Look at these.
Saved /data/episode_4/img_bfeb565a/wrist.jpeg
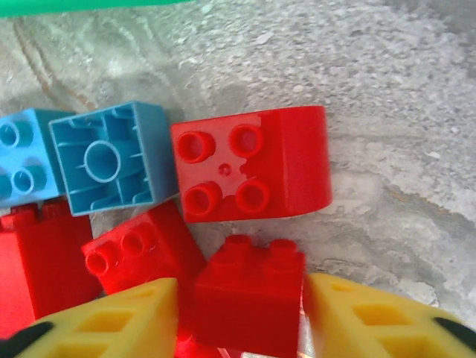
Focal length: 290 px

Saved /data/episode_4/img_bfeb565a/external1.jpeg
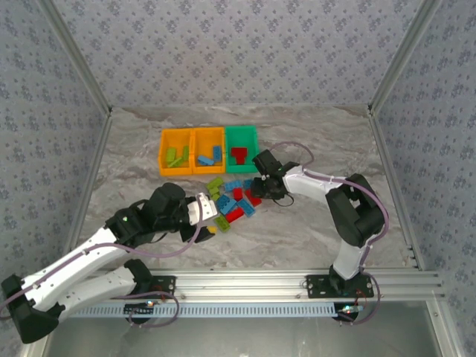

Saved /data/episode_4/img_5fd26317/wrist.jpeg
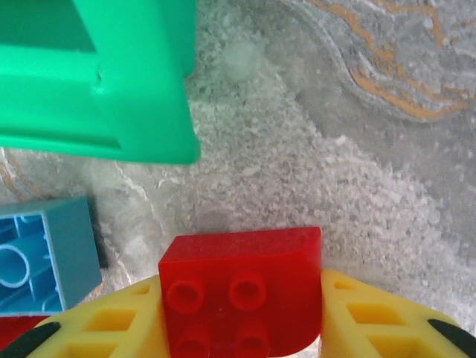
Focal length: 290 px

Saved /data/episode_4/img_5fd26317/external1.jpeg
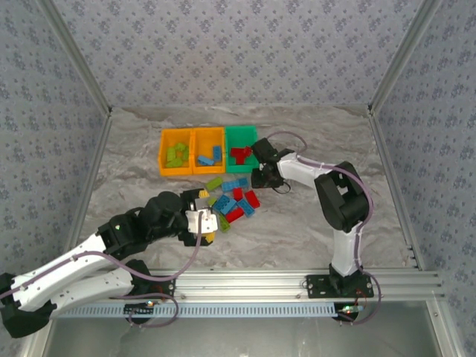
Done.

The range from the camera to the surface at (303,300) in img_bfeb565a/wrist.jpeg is 9.7 centimetres.
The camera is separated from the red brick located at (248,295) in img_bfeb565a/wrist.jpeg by 7.6 centimetres.
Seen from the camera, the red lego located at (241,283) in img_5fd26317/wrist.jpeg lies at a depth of 7.8 centimetres.
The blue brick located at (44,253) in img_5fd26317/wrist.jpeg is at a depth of 8.8 centimetres.
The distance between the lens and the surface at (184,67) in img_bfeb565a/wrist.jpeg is 10.4 centimetres.
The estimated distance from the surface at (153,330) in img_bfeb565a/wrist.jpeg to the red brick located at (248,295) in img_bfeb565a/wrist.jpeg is 2.5 centimetres.
